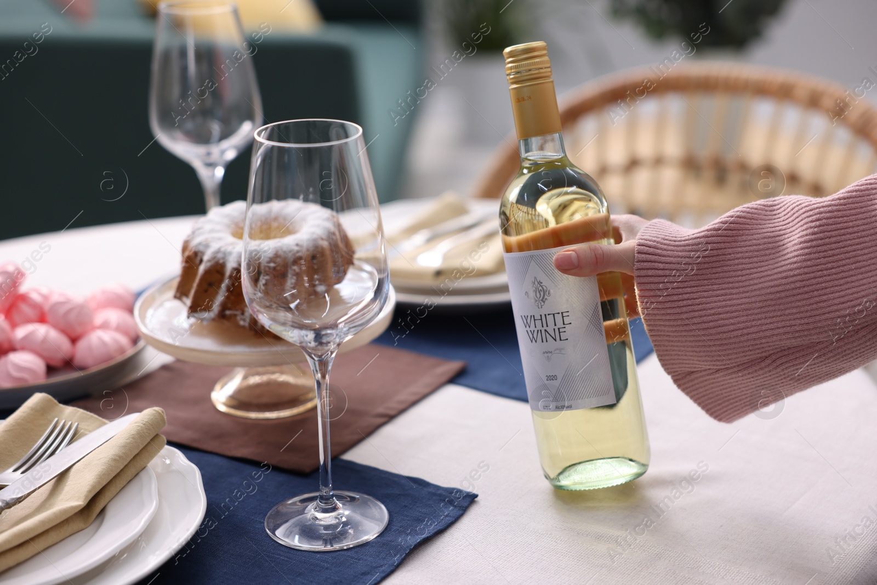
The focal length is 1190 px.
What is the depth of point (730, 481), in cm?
80.3
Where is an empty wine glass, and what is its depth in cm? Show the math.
Location: (315, 291)
Endpoints: (309, 123), (330, 547)
Apparent size = sqrt((330 - 309)^2 + (547 - 123)^2) = 425 px
Physical size: about 26.4 cm
Distance = focal length * physical size / apparent size = 1190 * 26.4 / 425 = 73.9 cm
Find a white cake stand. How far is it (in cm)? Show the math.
Location: (243, 349)
Endpoints: (138, 328), (371, 340)
Apparent size = sqrt((371 - 138)^2 + (340 - 328)^2) = 233 px
Physical size: about 18.2 cm
Distance = focal length * physical size / apparent size = 1190 * 18.2 / 233 = 93.0 cm
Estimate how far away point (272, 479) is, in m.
0.82
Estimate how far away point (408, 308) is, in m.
1.09
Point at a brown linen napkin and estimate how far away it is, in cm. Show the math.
Location: (297, 434)
Endpoints: (77, 405), (463, 365)
Apparent size = sqrt((463 - 77)^2 + (405 - 365)^2) = 388 px
Physical size: about 30.4 cm
Distance = focal length * physical size / apparent size = 1190 * 30.4 / 388 = 93.2 cm
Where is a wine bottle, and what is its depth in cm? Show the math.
Location: (567, 304)
Endpoints: (521, 45), (598, 487)
Apparent size = sqrt((598 - 521)^2 + (487 - 45)^2) = 449 px
Physical size: about 29.3 cm
Distance = focal length * physical size / apparent size = 1190 * 29.3 / 449 = 77.7 cm
